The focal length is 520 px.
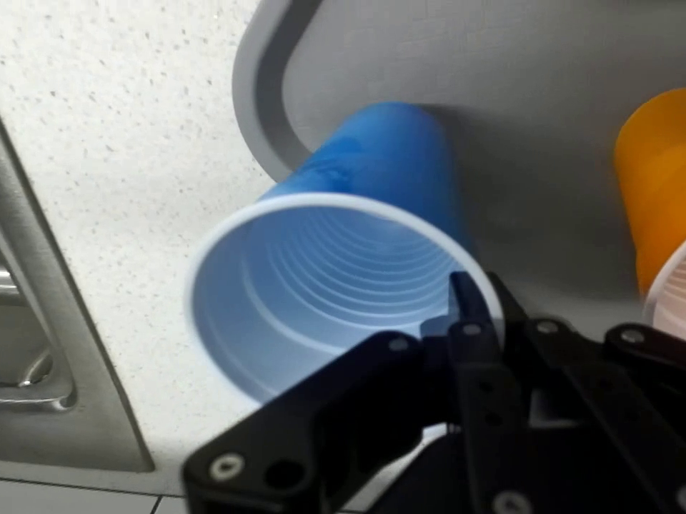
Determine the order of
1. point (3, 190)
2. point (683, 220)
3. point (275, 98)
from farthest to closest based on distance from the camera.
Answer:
point (3, 190), point (275, 98), point (683, 220)

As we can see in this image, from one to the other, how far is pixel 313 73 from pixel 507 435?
21.1 cm

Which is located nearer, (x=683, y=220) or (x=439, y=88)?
(x=683, y=220)

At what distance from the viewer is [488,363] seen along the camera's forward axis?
0.11 meters

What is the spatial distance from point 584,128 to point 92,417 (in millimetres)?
431

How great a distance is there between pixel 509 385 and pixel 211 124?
0.23m

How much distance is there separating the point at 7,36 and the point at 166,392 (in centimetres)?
26.1

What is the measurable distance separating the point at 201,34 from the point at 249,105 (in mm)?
41

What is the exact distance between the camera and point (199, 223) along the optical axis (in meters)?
0.32

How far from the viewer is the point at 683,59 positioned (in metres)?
0.22

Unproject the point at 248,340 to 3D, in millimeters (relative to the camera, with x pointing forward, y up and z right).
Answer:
(178, -28, -31)

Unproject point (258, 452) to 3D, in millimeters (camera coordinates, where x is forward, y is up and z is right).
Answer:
(89, -33, -14)

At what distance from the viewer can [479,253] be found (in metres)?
0.29

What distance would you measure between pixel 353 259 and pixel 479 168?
0.09 m

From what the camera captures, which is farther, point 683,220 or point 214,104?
point 214,104

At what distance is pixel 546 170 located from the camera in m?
0.26

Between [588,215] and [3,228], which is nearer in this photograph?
[588,215]

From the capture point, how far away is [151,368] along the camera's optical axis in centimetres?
40.4

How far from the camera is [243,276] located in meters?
0.18

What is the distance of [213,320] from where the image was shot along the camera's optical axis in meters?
0.17

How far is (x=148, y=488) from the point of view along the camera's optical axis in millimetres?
504

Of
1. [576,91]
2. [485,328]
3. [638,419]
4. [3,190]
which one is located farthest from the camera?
[3,190]

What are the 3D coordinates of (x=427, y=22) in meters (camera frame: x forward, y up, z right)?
(0.231, 0.105, 0.038)
